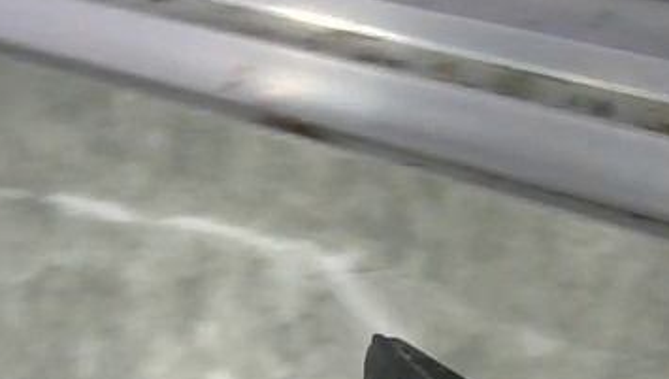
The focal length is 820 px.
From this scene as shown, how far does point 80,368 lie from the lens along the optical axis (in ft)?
0.847

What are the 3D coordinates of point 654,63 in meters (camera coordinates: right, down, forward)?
(0.081, -0.032, 0.234)

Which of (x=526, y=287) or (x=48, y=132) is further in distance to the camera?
(x=48, y=132)

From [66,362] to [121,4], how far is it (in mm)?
118

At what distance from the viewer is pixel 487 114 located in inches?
9.33

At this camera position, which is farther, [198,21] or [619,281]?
[198,21]

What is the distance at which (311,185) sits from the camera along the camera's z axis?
0.786 feet

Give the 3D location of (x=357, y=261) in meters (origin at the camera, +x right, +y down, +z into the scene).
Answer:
(0.005, 0.021, 0.238)

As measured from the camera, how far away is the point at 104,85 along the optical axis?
0.251m

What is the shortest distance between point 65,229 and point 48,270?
0.052ft

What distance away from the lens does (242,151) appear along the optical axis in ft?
0.798

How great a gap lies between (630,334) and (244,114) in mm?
121

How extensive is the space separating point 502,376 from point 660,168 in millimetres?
67

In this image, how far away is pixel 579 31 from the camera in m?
0.248

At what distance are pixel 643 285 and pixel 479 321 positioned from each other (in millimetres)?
41

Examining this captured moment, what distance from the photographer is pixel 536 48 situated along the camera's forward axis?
0.239 metres

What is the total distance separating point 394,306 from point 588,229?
0.177ft

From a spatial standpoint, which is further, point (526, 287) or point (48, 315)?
point (48, 315)

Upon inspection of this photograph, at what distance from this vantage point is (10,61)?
0.258m

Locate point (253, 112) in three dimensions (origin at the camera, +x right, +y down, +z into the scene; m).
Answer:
(-0.025, -0.023, 0.248)

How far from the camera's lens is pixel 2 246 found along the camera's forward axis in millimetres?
262
